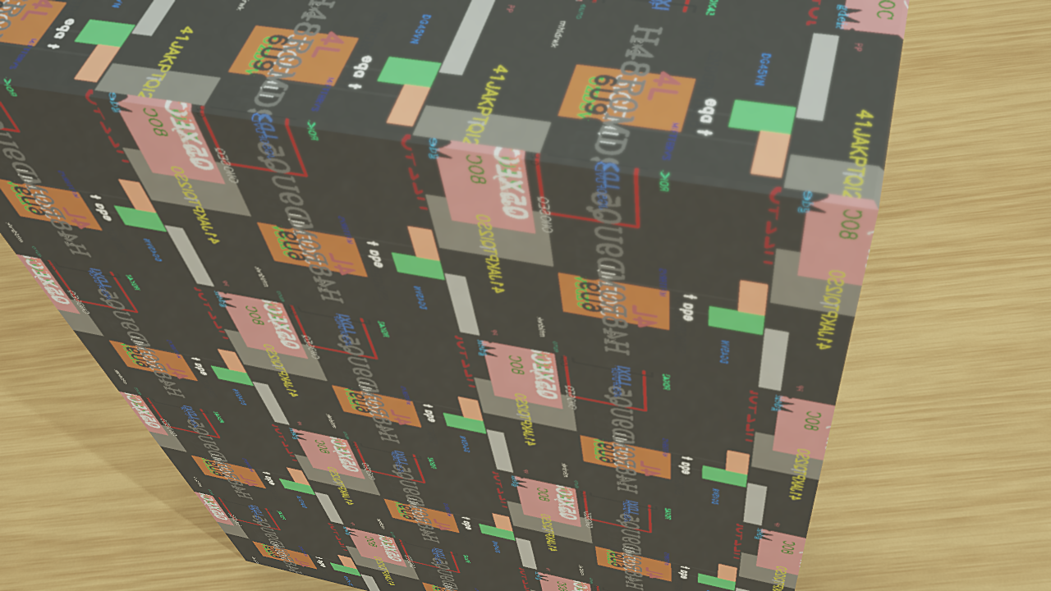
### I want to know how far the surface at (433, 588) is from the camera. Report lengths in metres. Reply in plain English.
From the viewpoint of this photo, the surface at (433, 588) is 0.321 metres away.

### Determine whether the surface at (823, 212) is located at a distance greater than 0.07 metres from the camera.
Yes.

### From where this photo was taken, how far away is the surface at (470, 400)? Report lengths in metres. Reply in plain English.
The z-distance from the camera to the surface at (470, 400) is 0.223 metres.

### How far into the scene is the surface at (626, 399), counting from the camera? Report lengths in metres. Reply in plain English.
The surface at (626, 399) sits 0.206 metres from the camera.

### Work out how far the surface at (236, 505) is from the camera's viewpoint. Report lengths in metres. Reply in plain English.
Along the camera's viewing axis, the surface at (236, 505) is 0.310 metres out.

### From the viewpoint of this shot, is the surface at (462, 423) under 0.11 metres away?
No.

